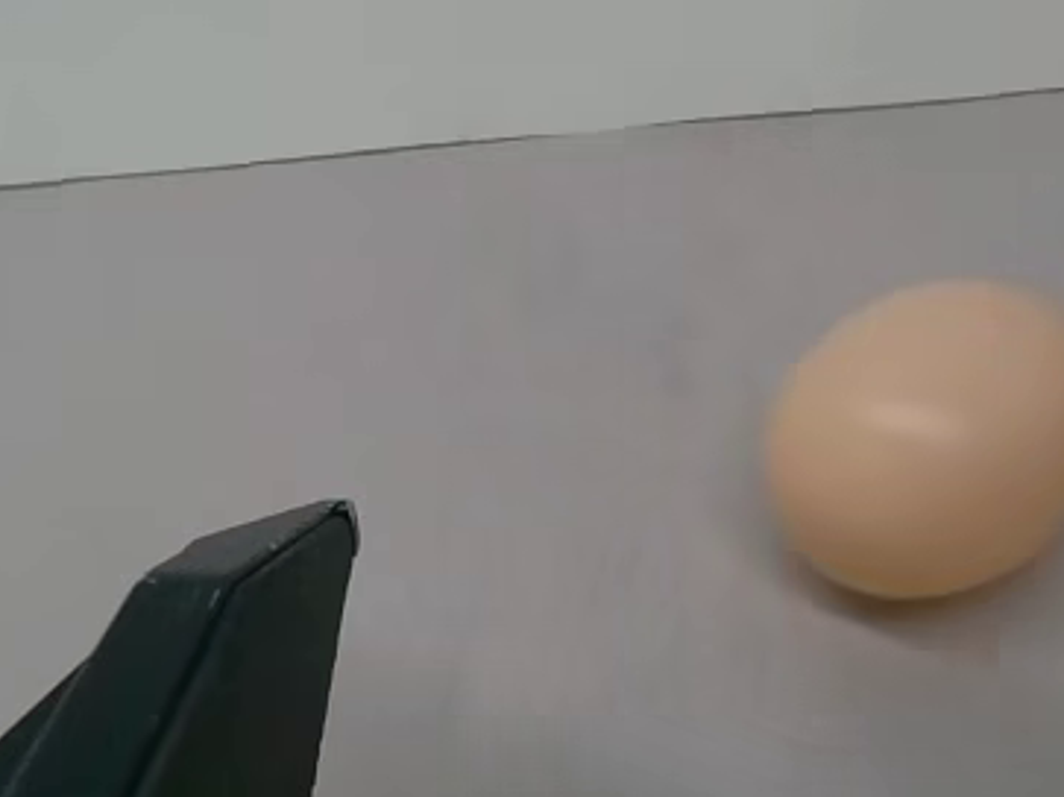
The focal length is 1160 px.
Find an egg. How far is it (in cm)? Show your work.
Location: (942, 438)
Endpoints: (936, 282), (936, 599)
Apparent size = 599 - 282 = 317 px
Real size ≈ 4.1 cm
Depth = focal length × real size / apparent size = 1160 × 4.1 / 317 = 15.0 cm
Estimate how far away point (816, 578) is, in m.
0.162
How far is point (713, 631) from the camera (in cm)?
15.8
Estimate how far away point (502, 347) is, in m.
0.192
